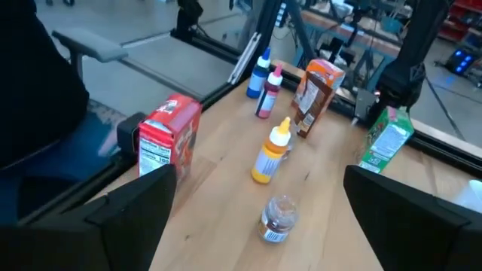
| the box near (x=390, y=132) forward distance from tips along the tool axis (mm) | 286 |
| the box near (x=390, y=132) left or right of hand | right |
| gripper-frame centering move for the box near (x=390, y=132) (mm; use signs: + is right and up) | (241, -84) |
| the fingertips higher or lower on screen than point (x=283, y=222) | higher |
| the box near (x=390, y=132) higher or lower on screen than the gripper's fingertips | higher |
